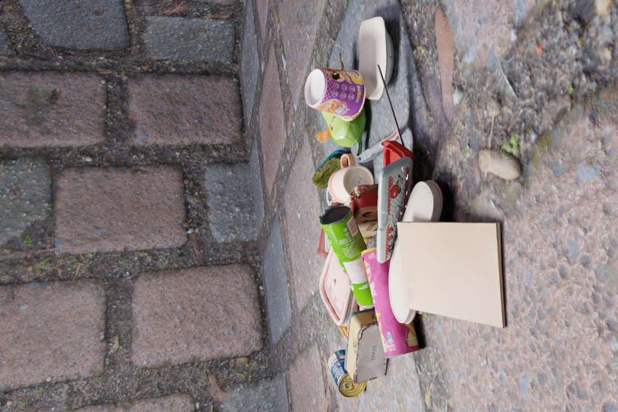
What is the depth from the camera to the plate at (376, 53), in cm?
109.5
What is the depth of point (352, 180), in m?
1.194
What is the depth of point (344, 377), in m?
1.337
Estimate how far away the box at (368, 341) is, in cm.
117.5
